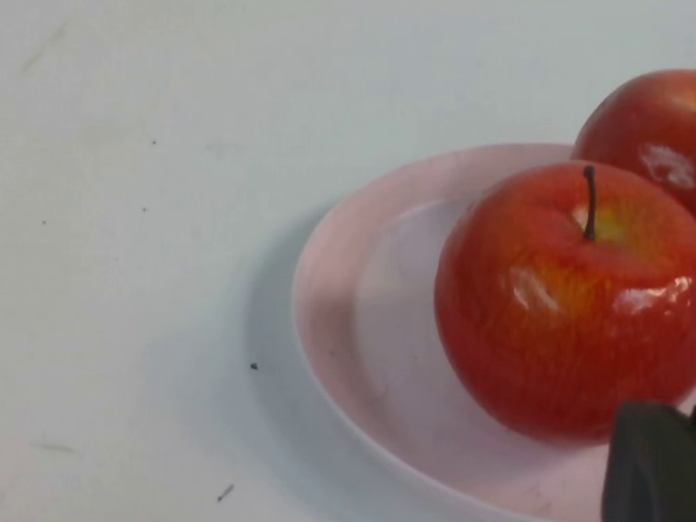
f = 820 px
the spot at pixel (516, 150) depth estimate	0.337 m
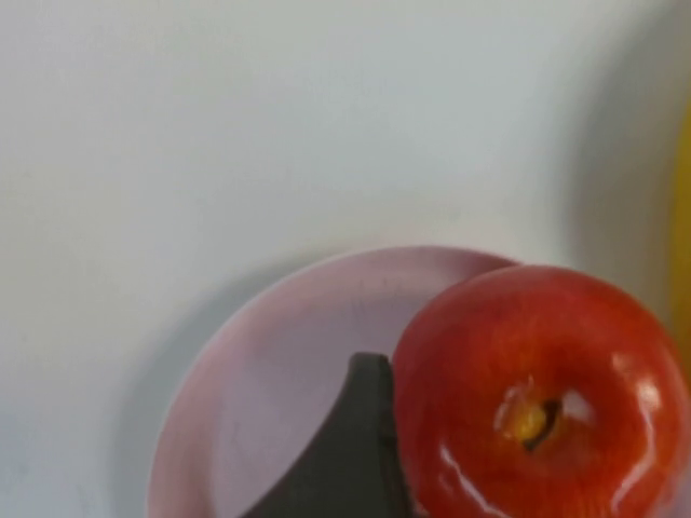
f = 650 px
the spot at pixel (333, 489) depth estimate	0.068 m
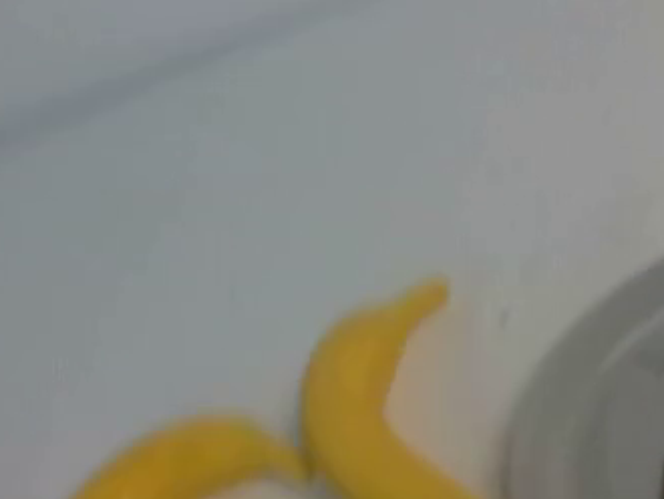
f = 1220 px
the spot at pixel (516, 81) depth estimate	0.697 m
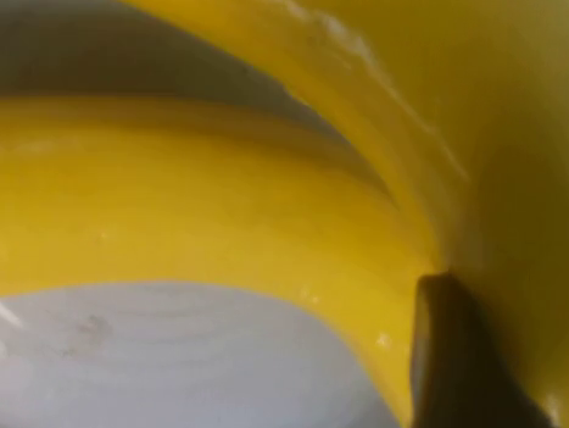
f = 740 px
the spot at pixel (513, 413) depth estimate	0.077 m
